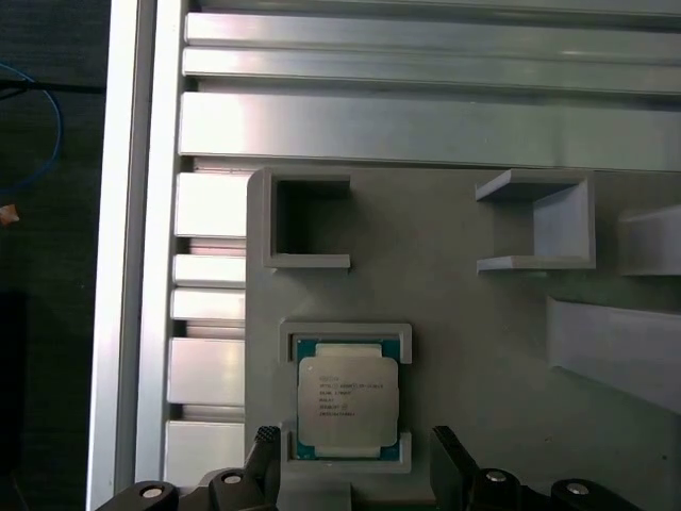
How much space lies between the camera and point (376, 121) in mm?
204

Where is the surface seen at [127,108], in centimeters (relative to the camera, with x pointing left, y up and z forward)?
(10.4, 7.4, 20.2)

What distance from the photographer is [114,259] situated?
20.0 cm

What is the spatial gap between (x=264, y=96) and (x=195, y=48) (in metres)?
0.04

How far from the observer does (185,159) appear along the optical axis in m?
0.21

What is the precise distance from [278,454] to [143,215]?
0.14 metres

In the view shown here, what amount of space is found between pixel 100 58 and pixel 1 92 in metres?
0.23

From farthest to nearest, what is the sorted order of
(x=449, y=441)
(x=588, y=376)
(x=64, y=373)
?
1. (x=64, y=373)
2. (x=588, y=376)
3. (x=449, y=441)

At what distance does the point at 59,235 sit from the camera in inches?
40.75

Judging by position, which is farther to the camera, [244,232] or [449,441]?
[244,232]

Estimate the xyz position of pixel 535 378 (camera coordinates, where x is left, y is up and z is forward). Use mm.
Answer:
(-91, -55, 195)

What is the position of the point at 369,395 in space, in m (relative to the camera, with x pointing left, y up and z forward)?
(-0.012, -0.057, 0.179)

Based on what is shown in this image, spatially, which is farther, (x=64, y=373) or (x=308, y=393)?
(x=64, y=373)

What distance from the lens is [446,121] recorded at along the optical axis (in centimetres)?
20.4

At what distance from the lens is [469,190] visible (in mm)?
198

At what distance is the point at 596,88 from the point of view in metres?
0.21

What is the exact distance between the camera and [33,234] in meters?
1.03

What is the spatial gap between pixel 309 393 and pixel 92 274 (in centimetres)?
104.5

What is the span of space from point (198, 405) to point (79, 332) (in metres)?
1.01

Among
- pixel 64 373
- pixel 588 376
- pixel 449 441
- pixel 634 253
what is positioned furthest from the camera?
pixel 64 373

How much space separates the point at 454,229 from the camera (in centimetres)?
19.7

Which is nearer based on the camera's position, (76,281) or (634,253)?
(634,253)

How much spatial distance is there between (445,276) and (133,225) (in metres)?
0.15
